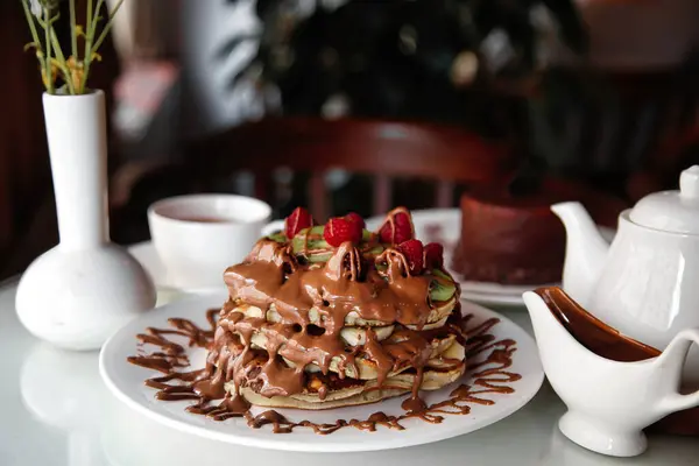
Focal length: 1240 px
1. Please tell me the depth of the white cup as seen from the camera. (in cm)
87.3 centimetres
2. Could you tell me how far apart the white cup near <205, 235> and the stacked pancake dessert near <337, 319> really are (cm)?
19.8 centimetres
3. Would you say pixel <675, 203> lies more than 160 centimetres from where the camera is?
Nope
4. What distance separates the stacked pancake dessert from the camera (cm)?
70.5 centimetres
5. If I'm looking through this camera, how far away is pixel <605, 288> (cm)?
74.4 centimetres
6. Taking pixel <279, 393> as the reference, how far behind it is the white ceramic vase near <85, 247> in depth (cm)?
10.5 centimetres
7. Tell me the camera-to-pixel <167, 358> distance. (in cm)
76.0 centimetres
